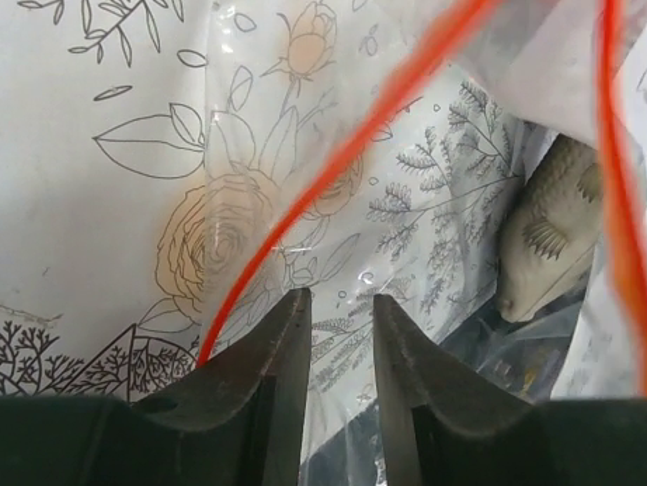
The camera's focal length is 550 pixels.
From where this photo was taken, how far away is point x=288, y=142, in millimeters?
Approx. 145 millimeters.
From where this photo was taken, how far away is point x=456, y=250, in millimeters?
Approx. 242 millimeters.
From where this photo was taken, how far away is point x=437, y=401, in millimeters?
Approx. 76 millimeters.
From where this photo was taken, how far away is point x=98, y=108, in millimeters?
Approx. 106 millimeters.
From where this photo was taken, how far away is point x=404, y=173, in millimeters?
Approx. 191 millimeters.
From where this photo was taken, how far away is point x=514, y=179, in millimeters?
Approx. 261 millimeters.
